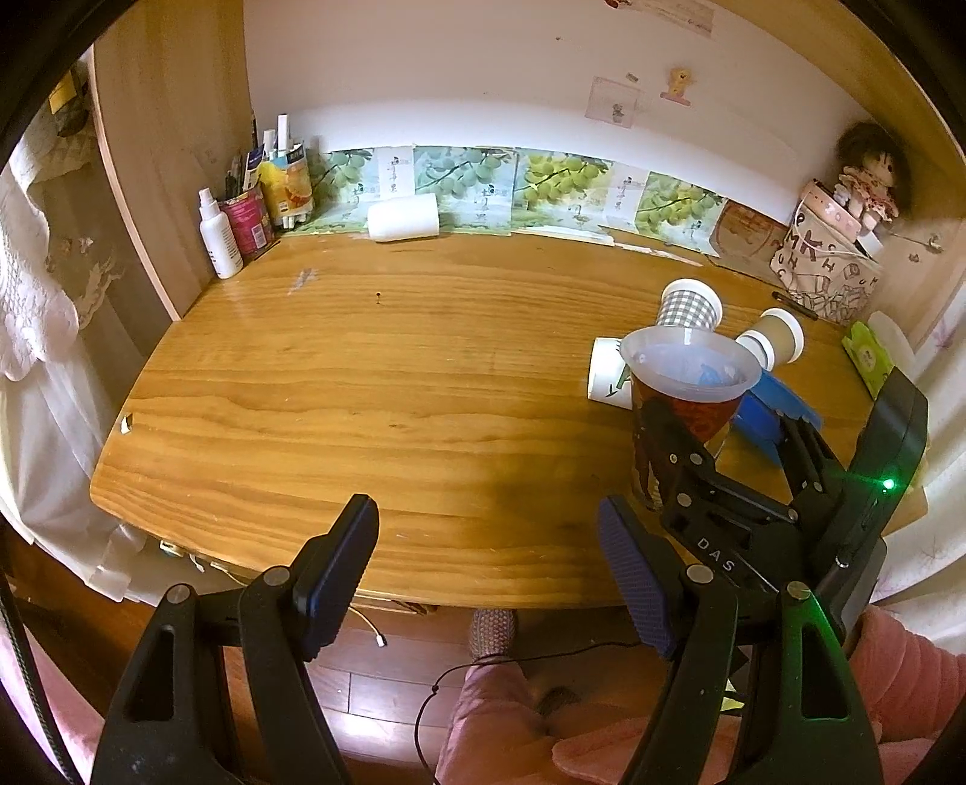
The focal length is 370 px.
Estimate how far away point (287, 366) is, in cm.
31.8
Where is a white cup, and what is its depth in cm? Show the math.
Pixel: (606, 377)
Endpoints: (609, 337), (609, 405)
Apparent size = 405 - 337 = 68 px
True size: about 5.5 cm
Depth = focal length * true size / apparent size = 370 * 5.5 / 68 = 29.9 cm
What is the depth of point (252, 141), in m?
0.367
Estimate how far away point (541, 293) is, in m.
0.400
